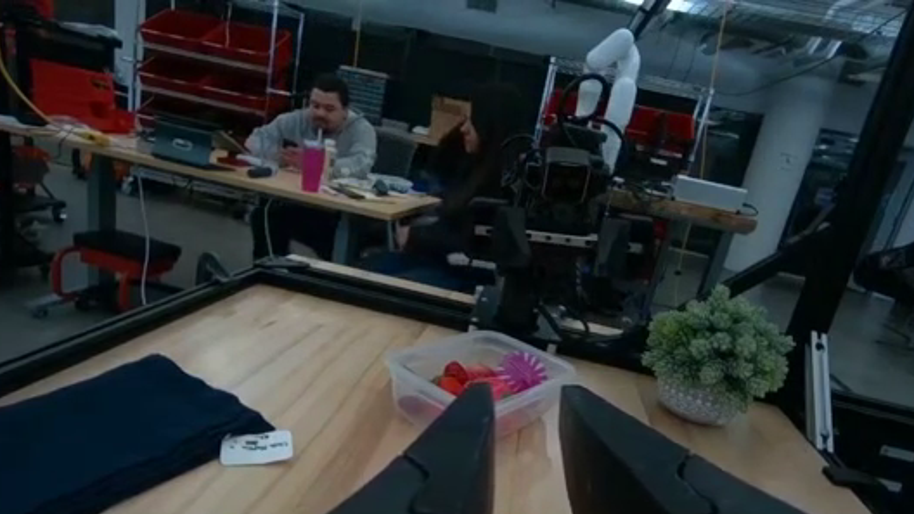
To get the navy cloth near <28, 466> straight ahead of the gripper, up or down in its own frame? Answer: down
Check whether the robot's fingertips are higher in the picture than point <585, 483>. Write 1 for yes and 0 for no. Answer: 1
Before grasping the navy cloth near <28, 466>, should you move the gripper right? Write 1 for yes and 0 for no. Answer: 0
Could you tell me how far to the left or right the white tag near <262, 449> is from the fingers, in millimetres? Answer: 174 to the left
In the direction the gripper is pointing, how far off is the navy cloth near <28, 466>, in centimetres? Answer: 19.1
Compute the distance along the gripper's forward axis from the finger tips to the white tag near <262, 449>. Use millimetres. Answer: 267
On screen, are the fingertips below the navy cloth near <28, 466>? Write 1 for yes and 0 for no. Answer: 0
